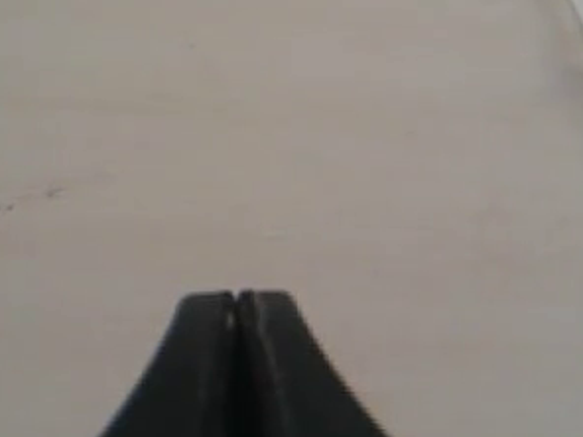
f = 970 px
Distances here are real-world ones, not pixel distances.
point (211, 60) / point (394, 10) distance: 12 cm
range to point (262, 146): 43 cm
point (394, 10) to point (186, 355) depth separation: 44 cm
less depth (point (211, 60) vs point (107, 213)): point (107, 213)
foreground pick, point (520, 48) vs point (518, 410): point (518, 410)
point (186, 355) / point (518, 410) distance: 27 cm
